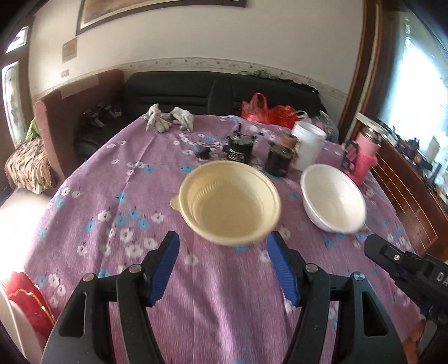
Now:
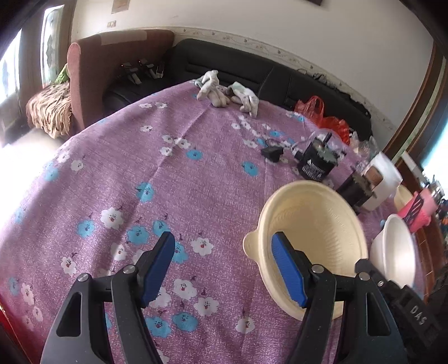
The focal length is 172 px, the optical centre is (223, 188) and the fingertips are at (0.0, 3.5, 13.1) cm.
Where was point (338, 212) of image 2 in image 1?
[247, 175]
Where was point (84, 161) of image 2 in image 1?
[80, 190]
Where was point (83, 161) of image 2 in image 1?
[80, 191]
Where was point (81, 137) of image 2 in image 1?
[73, 177]
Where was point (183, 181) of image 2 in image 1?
[143, 186]
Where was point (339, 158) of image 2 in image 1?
[256, 139]
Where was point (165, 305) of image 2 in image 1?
[140, 255]
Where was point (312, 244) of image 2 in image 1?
[237, 204]
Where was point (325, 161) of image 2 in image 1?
[241, 145]
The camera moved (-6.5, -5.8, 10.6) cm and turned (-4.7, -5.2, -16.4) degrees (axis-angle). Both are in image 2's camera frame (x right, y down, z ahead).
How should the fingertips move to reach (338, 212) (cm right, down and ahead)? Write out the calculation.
In image 1: (247, 175)
Lens distortion: too large to triangulate
Estimated depth: about 17.2 cm
Right of the camera: about 13.8 cm
Down from the camera: about 2.9 cm
From the fingertips = (right, down, depth) - fingertips = (13.8, 2.9, 17.2) - (0.0, 3.5, 13.1) = (13.8, -0.6, 4.1) cm
Between the fingers? no
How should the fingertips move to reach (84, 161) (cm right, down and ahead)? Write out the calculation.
In image 1: (80, 190)
Lens distortion: too large to triangulate
Estimated depth: about 16.9 cm
Right of the camera: about -18.3 cm
Down from the camera: about -3.6 cm
From the fingertips = (right, down, depth) - fingertips = (-18.3, -3.6, 16.9) - (0.0, 3.5, 13.1) = (-18.3, -7.1, 3.8) cm
Between the fingers? no
